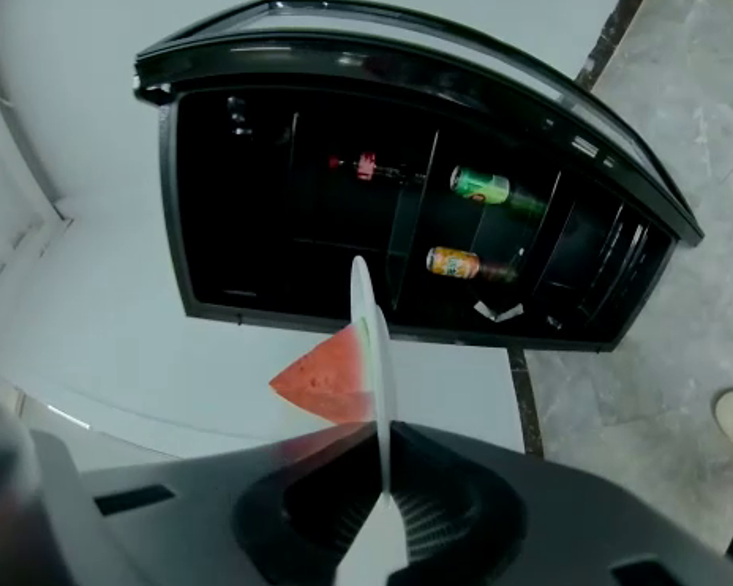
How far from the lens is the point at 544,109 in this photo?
0.179 metres

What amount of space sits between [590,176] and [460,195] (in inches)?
9.34

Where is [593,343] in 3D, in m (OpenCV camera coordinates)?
(0.563, 0.119, 0.436)

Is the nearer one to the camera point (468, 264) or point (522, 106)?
point (522, 106)

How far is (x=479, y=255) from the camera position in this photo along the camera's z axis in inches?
19.93

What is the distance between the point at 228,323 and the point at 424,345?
0.346 meters

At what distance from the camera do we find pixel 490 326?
42.1 cm

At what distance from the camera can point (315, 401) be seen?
130 millimetres

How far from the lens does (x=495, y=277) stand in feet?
1.693

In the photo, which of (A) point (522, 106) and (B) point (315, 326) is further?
(B) point (315, 326)

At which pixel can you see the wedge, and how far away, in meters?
(323,378), 0.129 meters

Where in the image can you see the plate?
[379,367]

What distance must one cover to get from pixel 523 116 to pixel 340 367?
0.309 metres

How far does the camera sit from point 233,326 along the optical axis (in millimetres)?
386

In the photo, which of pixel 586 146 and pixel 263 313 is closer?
pixel 586 146

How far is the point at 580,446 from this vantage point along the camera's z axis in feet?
1.521

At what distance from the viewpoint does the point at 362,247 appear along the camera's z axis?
0.573 meters

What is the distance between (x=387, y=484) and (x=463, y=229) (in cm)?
50.1

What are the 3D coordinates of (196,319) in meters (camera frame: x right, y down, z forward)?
(-0.303, 0.043, 0.384)
